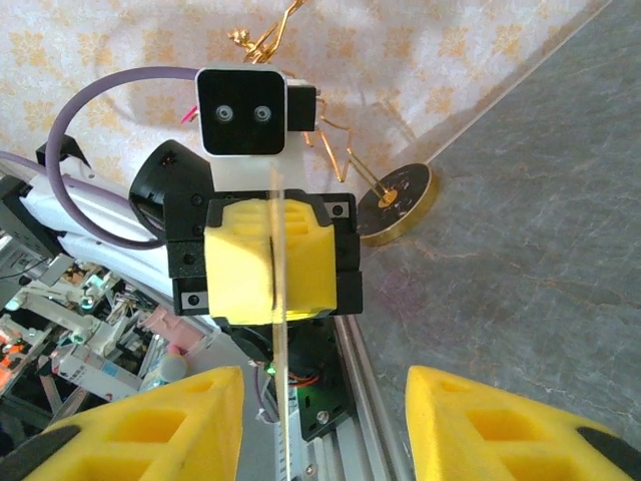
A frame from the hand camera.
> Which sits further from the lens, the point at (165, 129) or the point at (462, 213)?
point at (165, 129)
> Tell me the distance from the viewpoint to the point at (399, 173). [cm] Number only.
63.7
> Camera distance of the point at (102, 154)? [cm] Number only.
65.6
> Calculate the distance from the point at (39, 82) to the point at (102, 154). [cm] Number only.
13.3
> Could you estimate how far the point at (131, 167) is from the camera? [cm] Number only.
67.1
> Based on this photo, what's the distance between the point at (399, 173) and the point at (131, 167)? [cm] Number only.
45.5
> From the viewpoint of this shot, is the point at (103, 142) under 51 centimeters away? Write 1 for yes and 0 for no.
0
